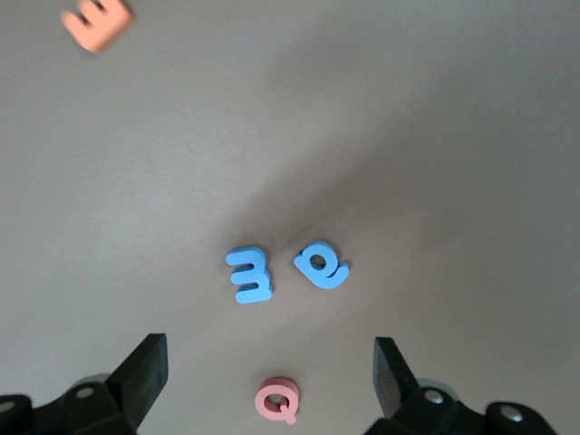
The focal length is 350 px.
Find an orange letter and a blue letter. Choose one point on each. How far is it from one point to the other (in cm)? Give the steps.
Orange letter: at (105, 20), depth ≈ 18.8 cm
Blue letter: at (252, 275), depth ≈ 22.8 cm
Difference in the image plane ≈ 16.3 cm
Depth difference = 22.8 - 18.8 = 4.0 cm
Total distance = √(difference in the image plane² + depth difference²) = √(16.3² + 4.0²) = 16.8 cm
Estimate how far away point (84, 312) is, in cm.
24.7
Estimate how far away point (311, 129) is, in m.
0.208
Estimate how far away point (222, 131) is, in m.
0.210
